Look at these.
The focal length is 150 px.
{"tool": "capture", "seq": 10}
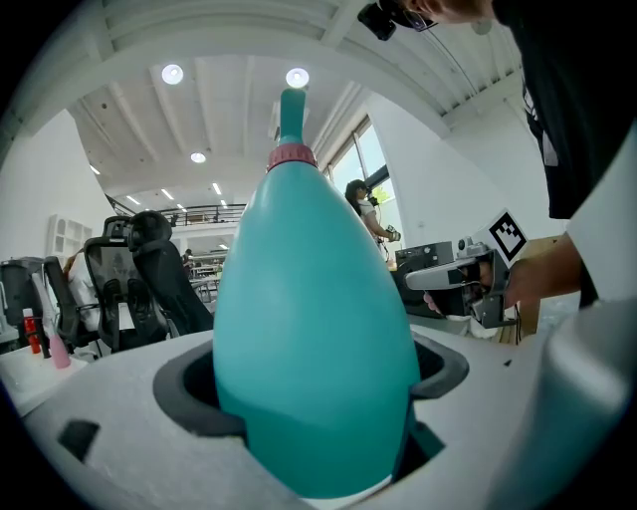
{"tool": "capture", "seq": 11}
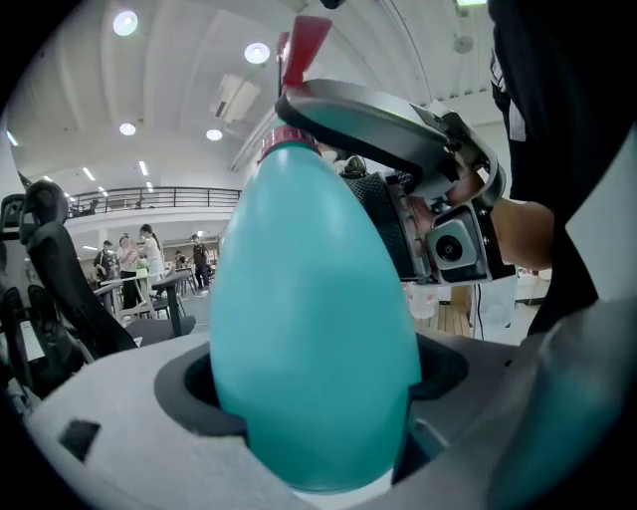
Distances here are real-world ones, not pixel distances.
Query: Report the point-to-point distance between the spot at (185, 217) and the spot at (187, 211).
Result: 0.22 metres
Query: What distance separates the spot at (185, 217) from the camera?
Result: 4.14 metres
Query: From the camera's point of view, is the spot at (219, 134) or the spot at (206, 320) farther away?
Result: the spot at (219, 134)
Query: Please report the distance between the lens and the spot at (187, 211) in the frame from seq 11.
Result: 4.17 metres
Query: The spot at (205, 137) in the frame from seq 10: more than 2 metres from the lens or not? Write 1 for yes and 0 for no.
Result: 1
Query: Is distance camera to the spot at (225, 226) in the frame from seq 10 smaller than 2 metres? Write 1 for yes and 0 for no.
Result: 0
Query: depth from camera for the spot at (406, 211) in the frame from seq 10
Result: 2.48 metres
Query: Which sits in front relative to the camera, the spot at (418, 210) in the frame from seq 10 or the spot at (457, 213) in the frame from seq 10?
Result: the spot at (457, 213) in the frame from seq 10
